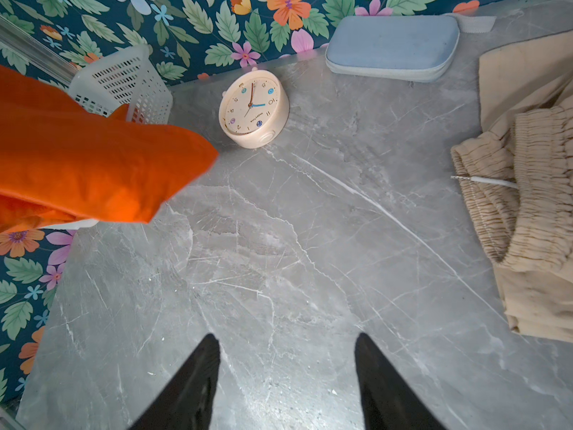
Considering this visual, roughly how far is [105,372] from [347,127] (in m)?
0.578

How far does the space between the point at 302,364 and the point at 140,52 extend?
592 mm

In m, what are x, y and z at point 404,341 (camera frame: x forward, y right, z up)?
(0.275, 0.132, -0.133)

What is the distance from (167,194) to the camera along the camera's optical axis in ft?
0.817

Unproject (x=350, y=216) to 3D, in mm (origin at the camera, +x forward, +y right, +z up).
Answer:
(330, 88, -2)

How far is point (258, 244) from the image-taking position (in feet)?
1.229

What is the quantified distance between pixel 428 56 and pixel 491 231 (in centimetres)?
21.5

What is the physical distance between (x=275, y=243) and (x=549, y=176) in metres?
0.305

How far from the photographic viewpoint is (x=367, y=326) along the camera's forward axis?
0.957ft

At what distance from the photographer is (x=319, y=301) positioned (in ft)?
1.050

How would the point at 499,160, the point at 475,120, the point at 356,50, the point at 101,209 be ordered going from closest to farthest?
the point at 101,209 < the point at 499,160 < the point at 475,120 < the point at 356,50

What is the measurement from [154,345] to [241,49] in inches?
21.19

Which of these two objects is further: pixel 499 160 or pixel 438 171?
pixel 438 171

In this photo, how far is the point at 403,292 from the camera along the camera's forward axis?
11.24 inches

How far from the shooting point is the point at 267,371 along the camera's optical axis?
32.4cm

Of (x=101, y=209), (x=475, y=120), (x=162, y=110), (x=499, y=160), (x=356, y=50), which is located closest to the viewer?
(x=101, y=209)

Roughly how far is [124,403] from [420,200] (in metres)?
0.546

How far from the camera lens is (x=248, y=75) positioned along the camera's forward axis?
16.45 inches

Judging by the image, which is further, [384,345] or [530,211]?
[384,345]

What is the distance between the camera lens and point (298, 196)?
368 mm

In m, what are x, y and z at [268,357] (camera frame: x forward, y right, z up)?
(0.328, -0.024, -0.180)

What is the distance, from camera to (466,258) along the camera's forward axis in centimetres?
27.1

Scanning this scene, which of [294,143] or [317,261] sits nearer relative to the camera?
[317,261]
